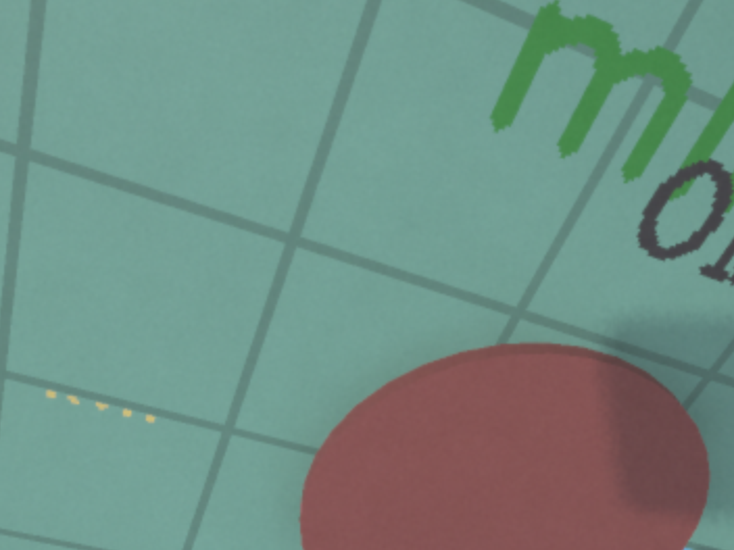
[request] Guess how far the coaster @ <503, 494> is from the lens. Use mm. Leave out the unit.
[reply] 142
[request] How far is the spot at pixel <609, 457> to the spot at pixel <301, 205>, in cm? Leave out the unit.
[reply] 8.3
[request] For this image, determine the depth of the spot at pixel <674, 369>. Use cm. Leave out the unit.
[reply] 13.5
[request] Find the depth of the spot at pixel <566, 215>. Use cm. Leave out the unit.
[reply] 11.9
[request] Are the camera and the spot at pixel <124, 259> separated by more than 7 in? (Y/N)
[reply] N
